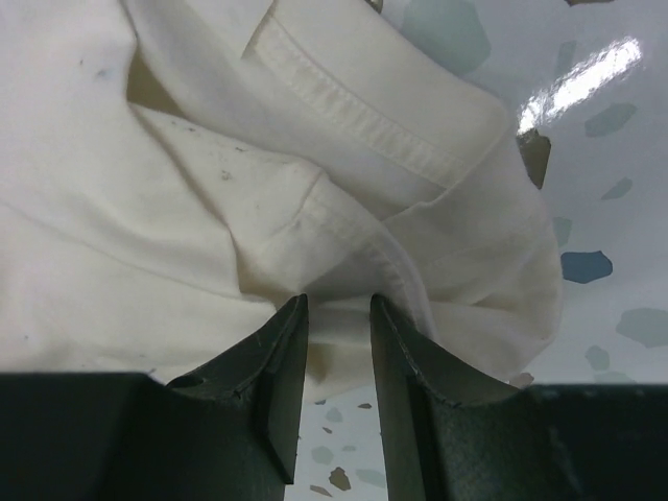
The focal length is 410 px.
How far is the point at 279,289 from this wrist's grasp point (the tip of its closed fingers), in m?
0.022

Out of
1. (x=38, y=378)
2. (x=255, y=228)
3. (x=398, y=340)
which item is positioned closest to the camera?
(x=38, y=378)

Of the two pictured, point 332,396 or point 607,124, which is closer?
point 607,124

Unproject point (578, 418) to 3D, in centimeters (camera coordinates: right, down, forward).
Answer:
(1.8, 1.3, 3.2)

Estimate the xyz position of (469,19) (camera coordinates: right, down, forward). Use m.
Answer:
(0.032, -0.060, 0.102)

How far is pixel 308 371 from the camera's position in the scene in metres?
0.163

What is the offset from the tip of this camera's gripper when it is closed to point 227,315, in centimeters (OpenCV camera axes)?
(-4.4, 0.5, 1.1)

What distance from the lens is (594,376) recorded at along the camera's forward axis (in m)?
0.146

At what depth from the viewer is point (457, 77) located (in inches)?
4.29

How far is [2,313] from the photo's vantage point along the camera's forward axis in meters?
0.195

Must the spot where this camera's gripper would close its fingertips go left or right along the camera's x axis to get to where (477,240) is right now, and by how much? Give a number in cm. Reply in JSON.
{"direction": "right", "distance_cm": 4.4}

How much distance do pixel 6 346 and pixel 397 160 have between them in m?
0.213

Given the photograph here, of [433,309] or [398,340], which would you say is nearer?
[398,340]

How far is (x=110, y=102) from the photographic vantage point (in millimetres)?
122

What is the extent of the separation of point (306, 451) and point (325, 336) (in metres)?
0.095

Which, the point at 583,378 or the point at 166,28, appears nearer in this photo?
the point at 166,28

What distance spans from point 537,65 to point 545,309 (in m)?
0.075

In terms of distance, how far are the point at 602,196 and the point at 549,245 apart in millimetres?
20

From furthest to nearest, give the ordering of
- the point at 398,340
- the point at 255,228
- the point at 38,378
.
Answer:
the point at 255,228, the point at 398,340, the point at 38,378

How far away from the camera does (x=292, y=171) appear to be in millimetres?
130

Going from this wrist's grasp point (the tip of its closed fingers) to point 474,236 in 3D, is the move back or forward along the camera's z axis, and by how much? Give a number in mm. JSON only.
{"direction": "back", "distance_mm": 20}

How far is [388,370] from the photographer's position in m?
0.098

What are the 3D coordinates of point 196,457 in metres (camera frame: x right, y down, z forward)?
(-0.017, 0.024, 0.048)

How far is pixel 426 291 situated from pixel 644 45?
8.6 centimetres

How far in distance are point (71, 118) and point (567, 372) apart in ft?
0.625

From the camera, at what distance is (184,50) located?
0.116 m

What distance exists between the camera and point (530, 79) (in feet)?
0.346
